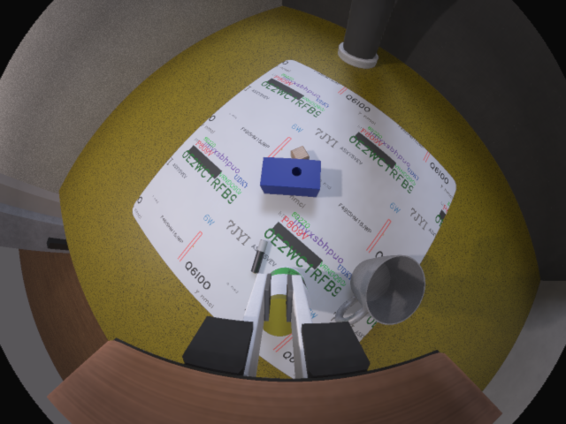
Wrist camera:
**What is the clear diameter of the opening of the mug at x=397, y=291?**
7.2 cm

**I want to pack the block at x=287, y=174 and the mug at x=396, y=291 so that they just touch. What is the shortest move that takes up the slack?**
10.3 cm

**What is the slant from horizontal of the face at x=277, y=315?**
0 deg

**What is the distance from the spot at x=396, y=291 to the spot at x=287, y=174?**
20.7 cm

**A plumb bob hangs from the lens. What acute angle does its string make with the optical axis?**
11 deg

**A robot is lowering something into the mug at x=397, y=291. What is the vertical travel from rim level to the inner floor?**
7.2 cm

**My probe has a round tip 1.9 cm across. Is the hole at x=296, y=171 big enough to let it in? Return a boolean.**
false

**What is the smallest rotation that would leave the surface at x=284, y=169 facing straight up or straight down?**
0 deg

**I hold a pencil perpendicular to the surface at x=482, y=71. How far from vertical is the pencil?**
90 deg

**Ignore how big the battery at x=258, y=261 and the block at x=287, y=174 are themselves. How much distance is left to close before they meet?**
6.3 cm

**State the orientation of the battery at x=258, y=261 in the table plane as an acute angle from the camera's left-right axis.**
73 deg

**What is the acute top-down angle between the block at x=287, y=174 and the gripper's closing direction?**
3 deg

